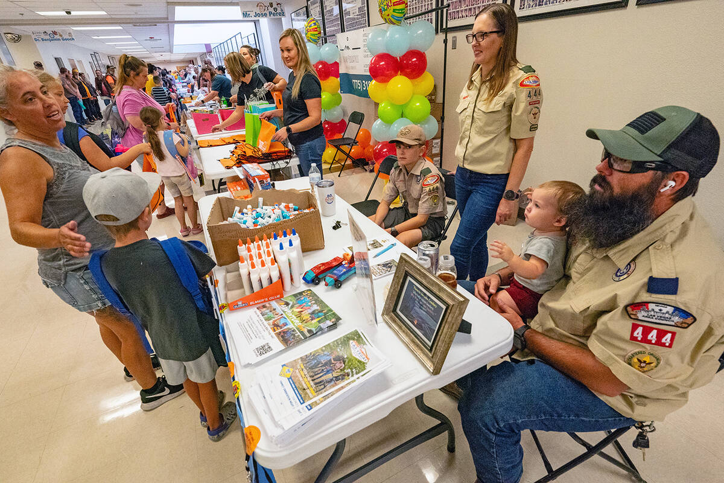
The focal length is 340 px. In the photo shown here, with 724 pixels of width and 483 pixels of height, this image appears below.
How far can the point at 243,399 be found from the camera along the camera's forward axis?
90 cm

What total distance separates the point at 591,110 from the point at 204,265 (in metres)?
2.94

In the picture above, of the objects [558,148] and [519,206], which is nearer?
[558,148]

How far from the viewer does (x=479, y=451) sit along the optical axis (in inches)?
45.8

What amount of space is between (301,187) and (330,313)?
140 cm

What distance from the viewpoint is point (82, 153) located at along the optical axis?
5.09 ft

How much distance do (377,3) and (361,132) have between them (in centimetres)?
173

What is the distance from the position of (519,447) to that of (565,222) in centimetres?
82

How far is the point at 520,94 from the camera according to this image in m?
1.66

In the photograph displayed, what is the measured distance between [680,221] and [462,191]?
1237mm

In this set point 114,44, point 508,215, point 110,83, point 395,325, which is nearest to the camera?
point 395,325

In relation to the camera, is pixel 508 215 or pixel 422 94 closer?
pixel 508 215

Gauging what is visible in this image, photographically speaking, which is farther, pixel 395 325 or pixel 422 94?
pixel 422 94

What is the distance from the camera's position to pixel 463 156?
1993mm

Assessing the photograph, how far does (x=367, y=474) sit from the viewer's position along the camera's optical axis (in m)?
1.49

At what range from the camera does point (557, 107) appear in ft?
9.43

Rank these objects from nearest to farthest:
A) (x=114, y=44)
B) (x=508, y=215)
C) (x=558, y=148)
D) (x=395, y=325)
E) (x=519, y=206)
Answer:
1. (x=395, y=325)
2. (x=508, y=215)
3. (x=558, y=148)
4. (x=519, y=206)
5. (x=114, y=44)

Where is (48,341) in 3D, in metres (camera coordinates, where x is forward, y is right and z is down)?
(2.42, -2.24, 0.71)

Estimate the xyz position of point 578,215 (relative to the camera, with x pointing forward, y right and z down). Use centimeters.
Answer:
(114, 73, -9)

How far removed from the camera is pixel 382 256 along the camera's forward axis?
1503 mm

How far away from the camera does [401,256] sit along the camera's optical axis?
105cm

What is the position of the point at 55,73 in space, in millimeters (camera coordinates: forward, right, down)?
(12172, -11009, -6020)

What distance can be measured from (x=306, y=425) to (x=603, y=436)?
1.52m
